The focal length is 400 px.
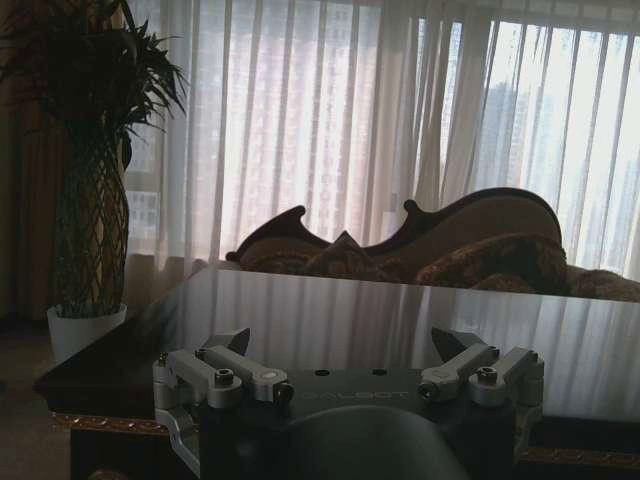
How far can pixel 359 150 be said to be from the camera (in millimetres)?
2497

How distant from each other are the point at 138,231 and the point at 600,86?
311.4 centimetres

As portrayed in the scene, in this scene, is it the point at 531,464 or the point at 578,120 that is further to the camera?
the point at 578,120

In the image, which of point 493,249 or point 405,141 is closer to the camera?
point 493,249

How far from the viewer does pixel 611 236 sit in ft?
8.633

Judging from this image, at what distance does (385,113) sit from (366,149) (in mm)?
253

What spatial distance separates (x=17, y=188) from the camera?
227.9cm

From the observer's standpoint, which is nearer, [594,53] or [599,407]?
[599,407]

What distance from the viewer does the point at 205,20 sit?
2366 millimetres

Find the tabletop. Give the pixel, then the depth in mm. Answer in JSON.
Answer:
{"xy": [380, 310], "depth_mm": 546}

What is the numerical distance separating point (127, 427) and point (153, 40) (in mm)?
1921

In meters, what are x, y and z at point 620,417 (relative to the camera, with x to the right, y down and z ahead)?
(0.221, 0.129, 0.288)

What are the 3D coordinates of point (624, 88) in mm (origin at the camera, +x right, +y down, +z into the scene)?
(1955, -1000, 2518)

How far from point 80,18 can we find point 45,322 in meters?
1.730

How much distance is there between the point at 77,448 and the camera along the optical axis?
0.285m

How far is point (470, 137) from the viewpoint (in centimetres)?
253.7

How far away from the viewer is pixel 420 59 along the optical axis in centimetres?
245.5

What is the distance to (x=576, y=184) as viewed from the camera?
257.2 centimetres
